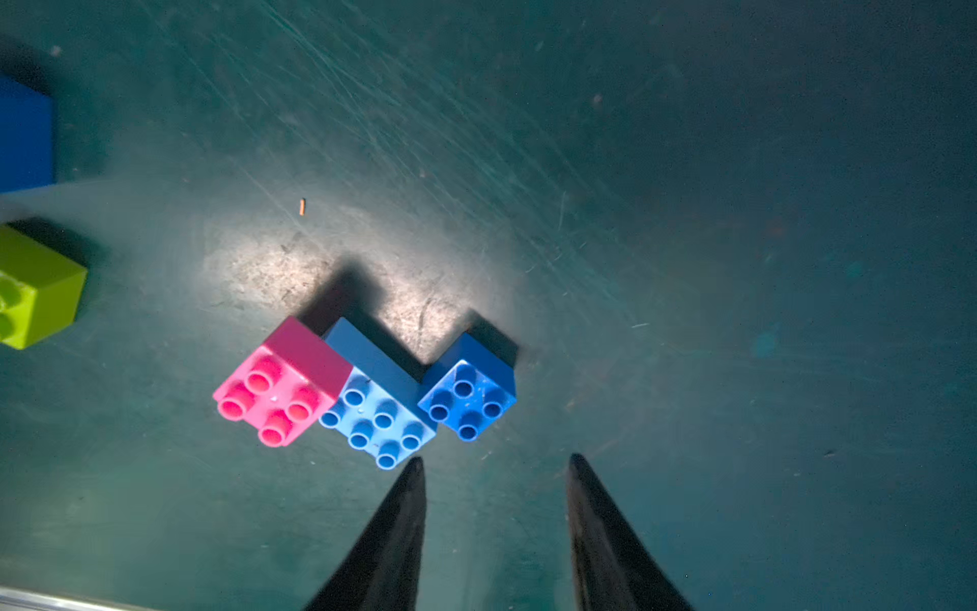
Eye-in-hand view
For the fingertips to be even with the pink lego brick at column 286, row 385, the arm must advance 0.03 m.
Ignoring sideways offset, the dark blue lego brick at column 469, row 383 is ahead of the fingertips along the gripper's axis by 0.05 m.
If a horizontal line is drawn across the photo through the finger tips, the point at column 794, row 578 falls below it.
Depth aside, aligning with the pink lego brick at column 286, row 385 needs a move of 0.07 m to the left and 0.01 m up.
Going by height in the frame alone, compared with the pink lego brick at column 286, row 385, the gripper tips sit lower.
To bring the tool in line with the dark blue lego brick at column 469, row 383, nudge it left.
